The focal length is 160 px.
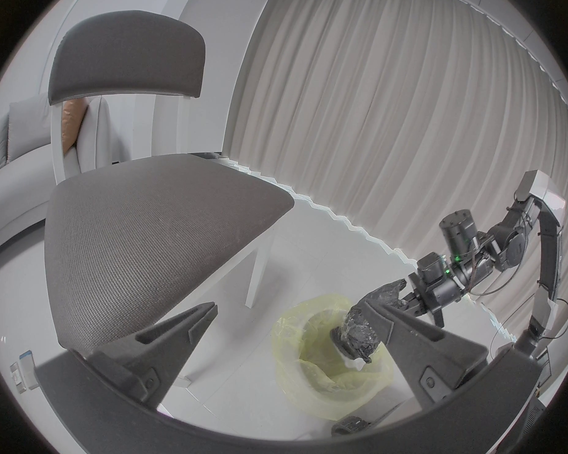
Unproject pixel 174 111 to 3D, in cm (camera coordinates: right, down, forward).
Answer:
(-105.3, -111.3, 112.6)

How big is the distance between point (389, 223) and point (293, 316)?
1289 mm

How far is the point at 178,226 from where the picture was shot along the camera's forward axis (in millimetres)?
152

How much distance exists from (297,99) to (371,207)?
123.4 cm

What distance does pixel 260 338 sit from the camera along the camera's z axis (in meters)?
0.458

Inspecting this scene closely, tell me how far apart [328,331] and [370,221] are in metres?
1.193

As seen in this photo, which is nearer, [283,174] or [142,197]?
[142,197]

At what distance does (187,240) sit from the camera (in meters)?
0.141

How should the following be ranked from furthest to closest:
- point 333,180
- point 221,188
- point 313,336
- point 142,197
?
point 333,180 > point 313,336 > point 221,188 > point 142,197

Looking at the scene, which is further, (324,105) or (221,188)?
(324,105)

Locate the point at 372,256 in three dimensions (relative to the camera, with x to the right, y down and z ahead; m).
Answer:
(0.660, 0.221, 1.085)

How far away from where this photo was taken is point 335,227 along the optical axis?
50.79 inches

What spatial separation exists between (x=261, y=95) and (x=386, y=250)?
1.981 m

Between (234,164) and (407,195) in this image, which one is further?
(234,164)

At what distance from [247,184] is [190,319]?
0.860 ft

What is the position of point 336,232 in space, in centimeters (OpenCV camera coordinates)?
(41.6, 4.7, 121.9)

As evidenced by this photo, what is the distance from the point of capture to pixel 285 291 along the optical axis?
0.645 meters

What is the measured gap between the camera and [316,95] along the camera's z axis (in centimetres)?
117.4

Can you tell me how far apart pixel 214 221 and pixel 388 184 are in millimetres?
1398

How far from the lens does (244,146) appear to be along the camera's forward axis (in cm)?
171.8

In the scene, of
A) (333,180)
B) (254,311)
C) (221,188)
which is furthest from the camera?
(333,180)

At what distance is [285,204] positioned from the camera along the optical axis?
0.923 ft

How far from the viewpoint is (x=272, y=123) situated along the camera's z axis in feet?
4.832
